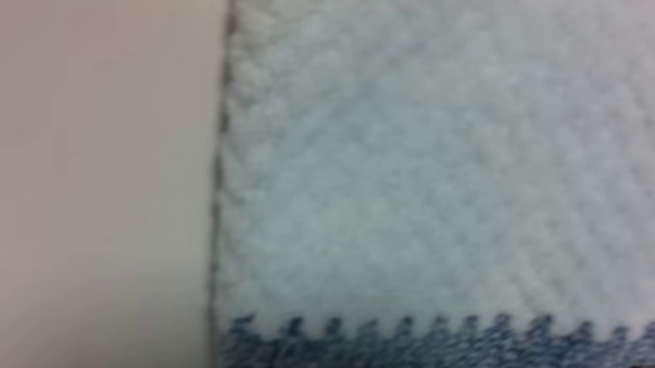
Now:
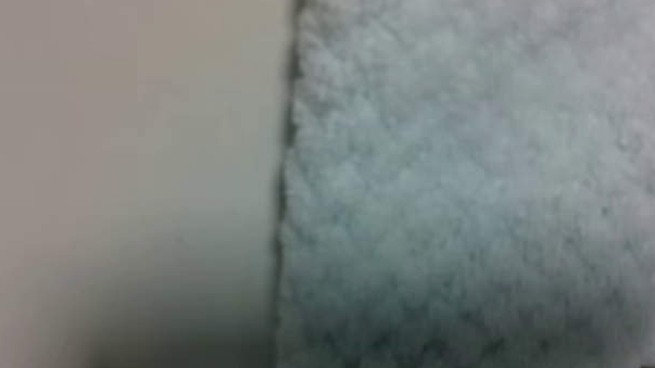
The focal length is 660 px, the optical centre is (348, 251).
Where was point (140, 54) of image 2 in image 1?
[103, 67]
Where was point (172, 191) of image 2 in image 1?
[127, 170]
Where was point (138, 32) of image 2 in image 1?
[101, 50]
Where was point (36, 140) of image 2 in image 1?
[22, 131]
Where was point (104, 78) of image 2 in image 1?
[75, 85]
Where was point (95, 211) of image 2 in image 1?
[67, 186]
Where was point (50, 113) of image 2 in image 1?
[33, 111]
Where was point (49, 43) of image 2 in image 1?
[34, 59]
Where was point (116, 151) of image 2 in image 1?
[84, 139]
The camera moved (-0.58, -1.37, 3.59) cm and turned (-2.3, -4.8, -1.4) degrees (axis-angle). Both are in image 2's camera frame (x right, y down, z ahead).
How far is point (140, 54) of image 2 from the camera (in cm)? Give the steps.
In image 1: (103, 67)
Lens distortion: small
With the camera's turn undone = (103, 67) rotated by (2.3, 4.8, 1.4) degrees = (166, 38)
Parallax in x = 166 - 140 = 26 px
Pixels from centre = 166 - 348 = -182 px
Depth = (focal length * move right - pixels from centre * move ahead) / parallax = (660 * (-0.58) - (-182) * 3.59) / 26 = (-382.8 - (-653.38)) / 26 = 270.58 / 26 = 10.4 cm
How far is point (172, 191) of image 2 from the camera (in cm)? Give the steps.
In image 1: (127, 170)
Lens distortion: small
With the camera's turn undone = (127, 170) rotated by (2.3, 4.8, 1.4) degrees = (188, 141)
Parallax in y = 141 - 191 = -50 px
Pixels from centre = 141 - 251 = -110 px
Depth = (focal length * move down - pixels from centre * move ahead) / parallax = (660 * (-1.37) - (-110) * 3.59) / (-50) = (-904.2 - (-394.9)) / (-50) = -509.3 / (-50) = 10.2 cm
